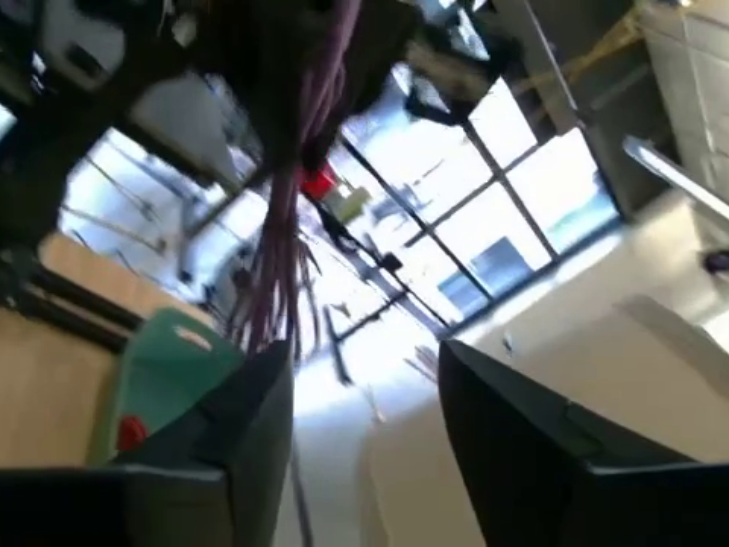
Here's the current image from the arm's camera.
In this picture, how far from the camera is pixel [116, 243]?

about 218.6 centimetres

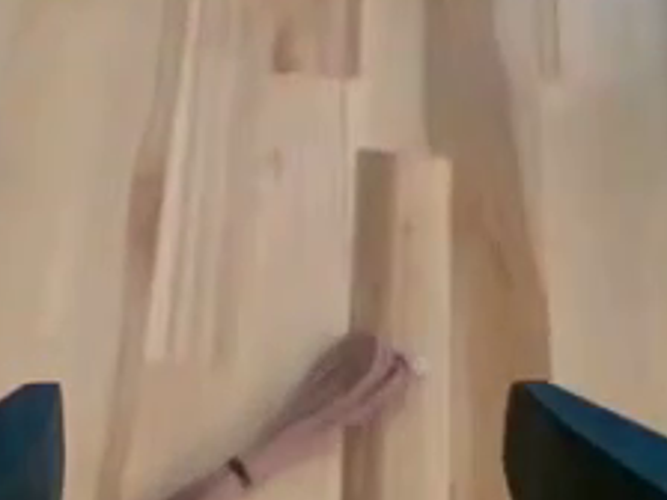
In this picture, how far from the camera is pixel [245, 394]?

about 41.4 centimetres

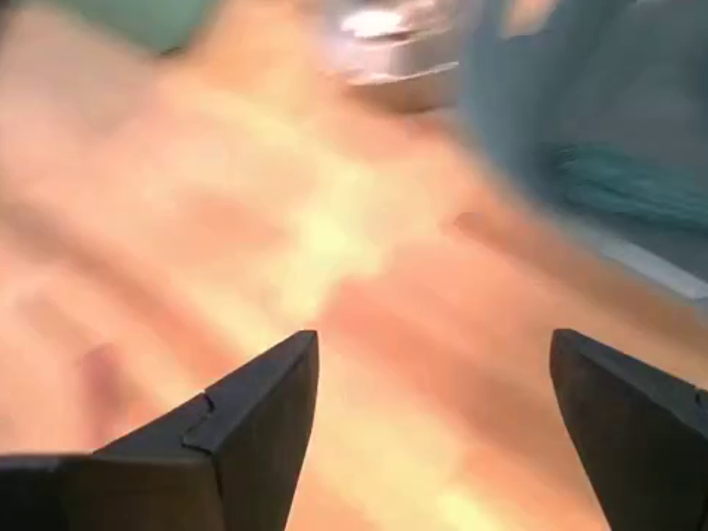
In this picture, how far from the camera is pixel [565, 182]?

about 25.4 centimetres

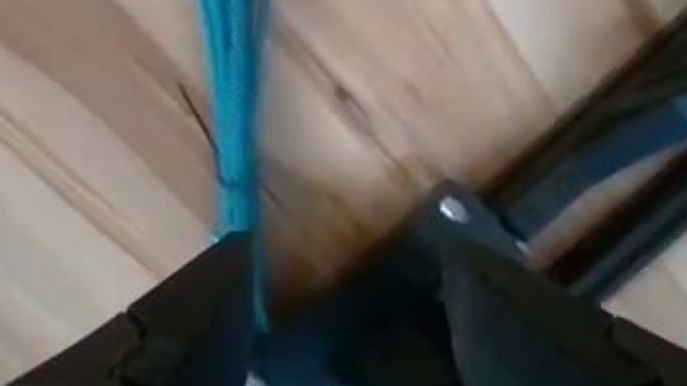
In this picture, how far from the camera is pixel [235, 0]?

about 22.2 centimetres

